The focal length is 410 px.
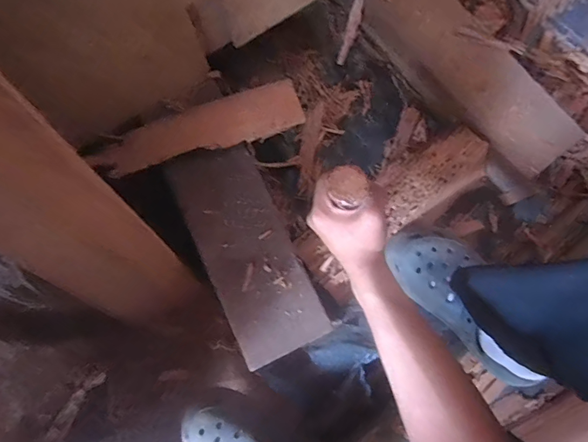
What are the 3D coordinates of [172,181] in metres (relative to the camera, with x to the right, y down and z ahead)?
(-0.159, -0.051, 0.537)

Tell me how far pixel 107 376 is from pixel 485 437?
49.1 cm

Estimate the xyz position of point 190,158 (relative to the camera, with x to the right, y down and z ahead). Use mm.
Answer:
(-137, -82, 540)

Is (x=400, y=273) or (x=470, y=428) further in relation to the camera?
(x=400, y=273)

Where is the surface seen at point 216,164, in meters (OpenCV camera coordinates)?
(-0.104, -0.075, 0.544)

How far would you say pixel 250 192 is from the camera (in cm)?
54.7

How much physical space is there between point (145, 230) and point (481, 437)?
37.6cm

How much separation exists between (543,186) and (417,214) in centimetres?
21.5

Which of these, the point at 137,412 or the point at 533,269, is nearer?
the point at 533,269

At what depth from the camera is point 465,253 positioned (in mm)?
532

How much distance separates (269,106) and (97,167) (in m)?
0.24

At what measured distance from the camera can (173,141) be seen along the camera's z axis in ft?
1.78

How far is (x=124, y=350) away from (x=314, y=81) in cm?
49.7

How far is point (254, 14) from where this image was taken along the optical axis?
55.3 centimetres

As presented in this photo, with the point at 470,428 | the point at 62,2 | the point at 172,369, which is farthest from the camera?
the point at 172,369

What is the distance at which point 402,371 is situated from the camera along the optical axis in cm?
35.0

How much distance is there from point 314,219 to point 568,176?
1.481ft

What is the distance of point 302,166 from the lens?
0.61 meters

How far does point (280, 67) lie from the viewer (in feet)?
2.15

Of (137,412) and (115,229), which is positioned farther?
(137,412)

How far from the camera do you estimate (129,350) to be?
58.9 cm

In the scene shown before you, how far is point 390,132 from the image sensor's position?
0.64 meters

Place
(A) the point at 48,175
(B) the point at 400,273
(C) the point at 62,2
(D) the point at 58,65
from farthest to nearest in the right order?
(B) the point at 400,273
(D) the point at 58,65
(C) the point at 62,2
(A) the point at 48,175
